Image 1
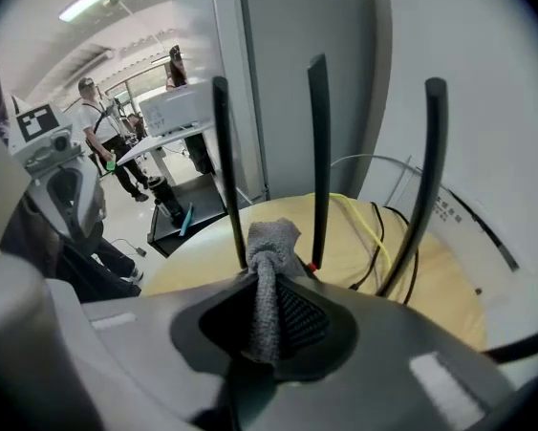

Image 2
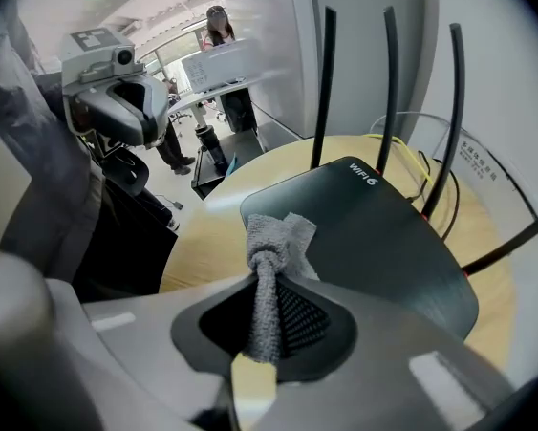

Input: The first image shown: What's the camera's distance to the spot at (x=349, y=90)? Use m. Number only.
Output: 0.310
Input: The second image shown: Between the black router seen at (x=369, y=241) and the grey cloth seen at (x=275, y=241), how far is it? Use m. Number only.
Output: 0.085
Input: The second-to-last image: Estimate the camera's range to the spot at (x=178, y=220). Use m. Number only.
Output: 0.595
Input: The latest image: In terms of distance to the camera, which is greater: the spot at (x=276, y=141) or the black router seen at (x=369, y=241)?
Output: spot at (x=276, y=141)
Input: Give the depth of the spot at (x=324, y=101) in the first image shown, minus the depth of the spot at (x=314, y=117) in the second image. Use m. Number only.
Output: -0.230
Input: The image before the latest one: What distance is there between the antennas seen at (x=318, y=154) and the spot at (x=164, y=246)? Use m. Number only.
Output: 0.717
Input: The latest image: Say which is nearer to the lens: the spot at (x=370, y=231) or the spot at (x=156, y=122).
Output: spot at (x=156, y=122)
